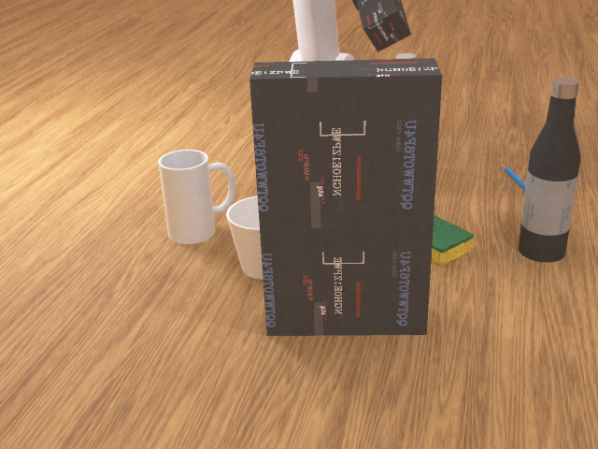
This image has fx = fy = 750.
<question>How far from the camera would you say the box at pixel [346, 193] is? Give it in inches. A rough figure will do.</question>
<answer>30 inches.</answer>
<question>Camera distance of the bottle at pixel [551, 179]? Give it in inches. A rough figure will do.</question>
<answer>36 inches.</answer>
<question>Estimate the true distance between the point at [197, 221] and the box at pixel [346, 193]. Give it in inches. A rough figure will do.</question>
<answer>13 inches.</answer>
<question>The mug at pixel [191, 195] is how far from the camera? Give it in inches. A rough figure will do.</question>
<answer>40 inches.</answer>
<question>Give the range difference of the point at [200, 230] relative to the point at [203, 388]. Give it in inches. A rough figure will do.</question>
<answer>10 inches.</answer>
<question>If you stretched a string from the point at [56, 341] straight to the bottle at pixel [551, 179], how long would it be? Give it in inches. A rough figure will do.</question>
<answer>24 inches.</answer>
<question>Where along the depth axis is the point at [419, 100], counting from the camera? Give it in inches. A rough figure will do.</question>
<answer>28 inches.</answer>
